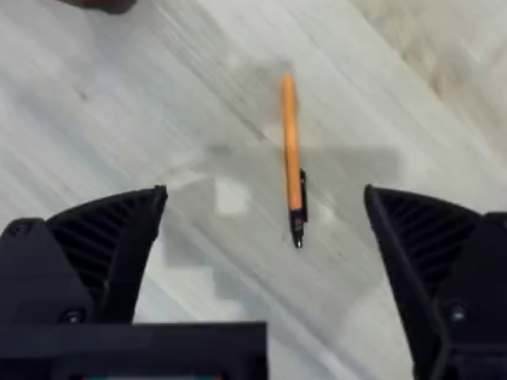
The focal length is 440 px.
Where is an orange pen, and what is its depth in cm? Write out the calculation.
Location: (294, 173)
Endpoints: (288, 74), (300, 248)
Size in the image = sqrt((300 - 288)^2 + (248 - 74)^2) = 174 px
Real size ≈ 14.6 cm
Distance = focal length * real size / size in the image = 440 * 14.6 / 174 = 36.9 cm
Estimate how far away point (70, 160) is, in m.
0.36
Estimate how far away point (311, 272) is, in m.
0.38
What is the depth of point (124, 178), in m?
0.36
